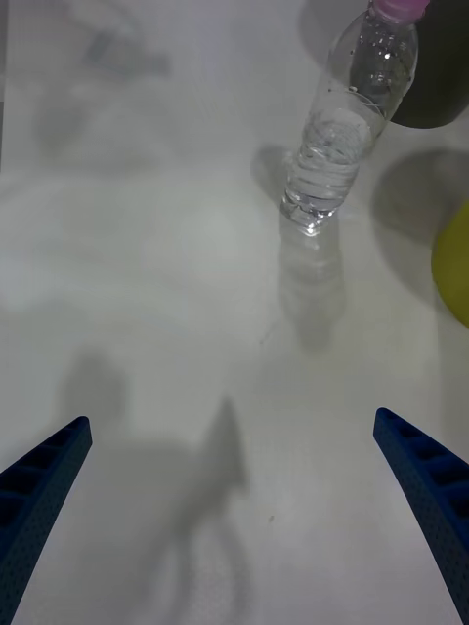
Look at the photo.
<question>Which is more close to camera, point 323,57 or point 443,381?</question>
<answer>point 443,381</answer>
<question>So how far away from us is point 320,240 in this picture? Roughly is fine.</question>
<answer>~40 cm</answer>
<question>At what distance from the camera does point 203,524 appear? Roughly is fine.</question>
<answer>~29 cm</answer>
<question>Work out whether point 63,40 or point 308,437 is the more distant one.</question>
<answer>point 63,40</answer>
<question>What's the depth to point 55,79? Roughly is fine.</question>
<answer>~43 cm</answer>
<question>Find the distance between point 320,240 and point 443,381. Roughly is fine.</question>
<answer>~18 cm</answer>
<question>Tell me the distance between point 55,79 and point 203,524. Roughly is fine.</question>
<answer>~49 cm</answer>
